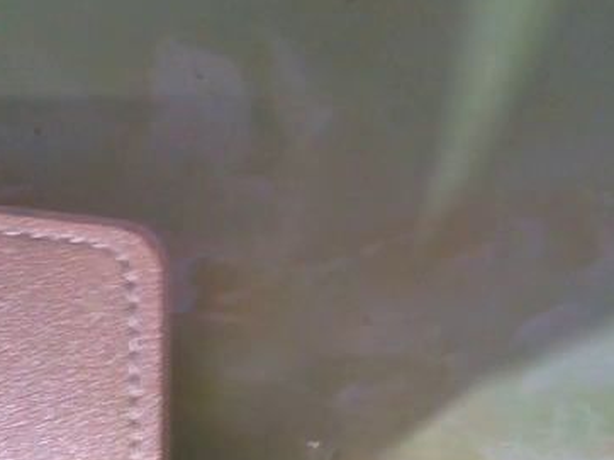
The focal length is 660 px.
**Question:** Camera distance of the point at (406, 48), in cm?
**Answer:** Relative to the camera, the point at (406, 48) sits at a depth of 8.6 centimetres.

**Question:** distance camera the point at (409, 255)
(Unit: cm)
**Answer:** Looking through the camera, the point at (409, 255) is about 9.3 centimetres away.

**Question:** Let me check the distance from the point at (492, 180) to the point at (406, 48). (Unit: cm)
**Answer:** Measured in 3D, the distance from the point at (492, 180) to the point at (406, 48) is 2.1 centimetres.

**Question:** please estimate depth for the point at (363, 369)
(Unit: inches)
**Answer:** The distance from the camera to the point at (363, 369) is 3.8 inches.

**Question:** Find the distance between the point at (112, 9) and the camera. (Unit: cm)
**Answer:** Seen from the camera, the point at (112, 9) lies at a depth of 8.5 centimetres.

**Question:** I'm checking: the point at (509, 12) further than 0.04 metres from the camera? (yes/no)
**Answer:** yes

